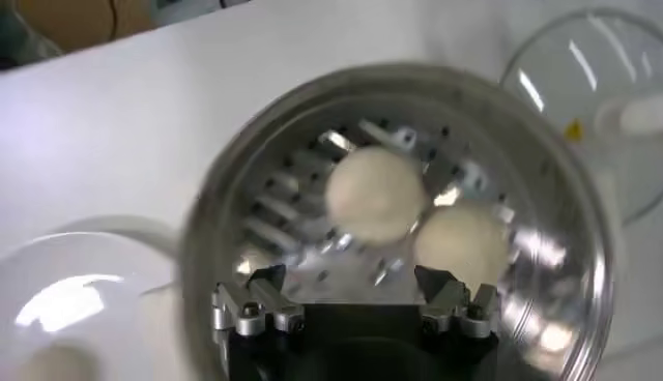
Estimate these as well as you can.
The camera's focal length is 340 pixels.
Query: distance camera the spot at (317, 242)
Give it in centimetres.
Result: 28.4
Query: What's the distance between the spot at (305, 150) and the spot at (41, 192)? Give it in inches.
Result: 13.6
